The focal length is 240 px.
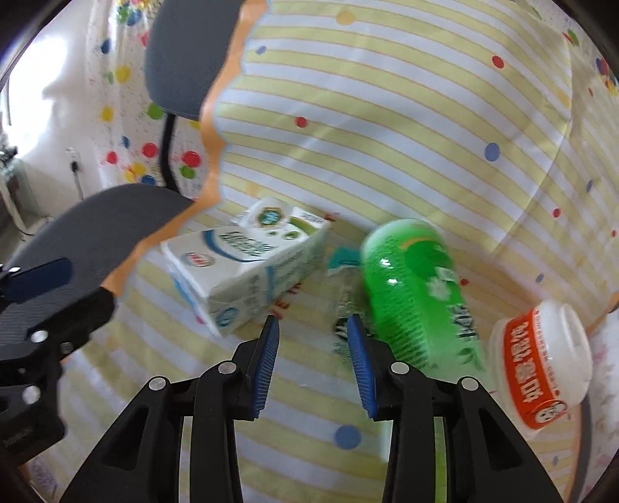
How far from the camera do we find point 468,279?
0.204 m

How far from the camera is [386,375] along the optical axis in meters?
0.076

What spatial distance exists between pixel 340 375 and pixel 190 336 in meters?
0.098

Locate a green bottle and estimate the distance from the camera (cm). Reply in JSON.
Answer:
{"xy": [418, 294], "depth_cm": 11.4}

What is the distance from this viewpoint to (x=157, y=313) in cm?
13.9

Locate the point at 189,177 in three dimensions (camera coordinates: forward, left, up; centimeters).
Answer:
(45.3, 27.1, 19.1)

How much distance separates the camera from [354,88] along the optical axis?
128 mm

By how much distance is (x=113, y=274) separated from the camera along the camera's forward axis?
0.148 metres

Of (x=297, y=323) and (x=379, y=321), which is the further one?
(x=297, y=323)

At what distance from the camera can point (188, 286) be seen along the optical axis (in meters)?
0.121

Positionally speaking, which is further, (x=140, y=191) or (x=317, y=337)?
(x=140, y=191)

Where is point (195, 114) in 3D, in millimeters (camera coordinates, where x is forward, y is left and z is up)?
(195, 125, 159)

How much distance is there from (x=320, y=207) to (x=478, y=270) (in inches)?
6.54

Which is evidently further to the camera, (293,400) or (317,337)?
(317,337)

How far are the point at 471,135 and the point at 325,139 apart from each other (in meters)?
0.109

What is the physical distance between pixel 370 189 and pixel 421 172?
0.144ft

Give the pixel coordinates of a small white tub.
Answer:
[542, 356]

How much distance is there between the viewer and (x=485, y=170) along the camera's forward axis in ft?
0.434

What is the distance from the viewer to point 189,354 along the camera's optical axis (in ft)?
0.417
